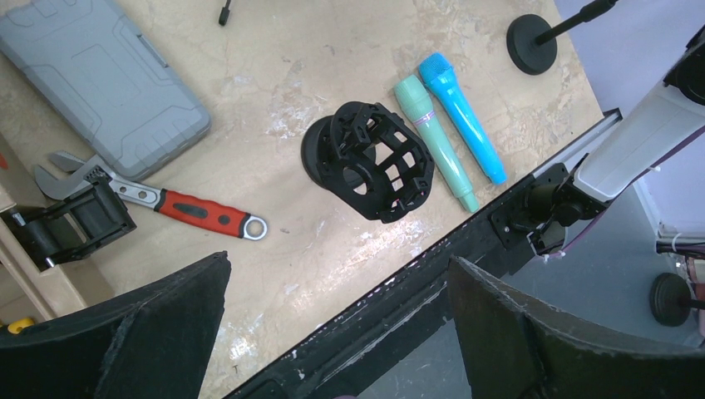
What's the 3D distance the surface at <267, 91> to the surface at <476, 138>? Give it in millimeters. Straight line: 328 mm.
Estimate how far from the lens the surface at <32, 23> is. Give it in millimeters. Looks like 363 mm.
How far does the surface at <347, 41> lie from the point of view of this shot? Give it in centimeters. Looks like 53.4 cm.
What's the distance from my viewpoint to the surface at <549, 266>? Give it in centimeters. Roughly 64.1 cm.
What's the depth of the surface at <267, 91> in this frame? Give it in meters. Estimated at 0.489 m.
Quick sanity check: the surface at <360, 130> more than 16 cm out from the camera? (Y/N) Y.
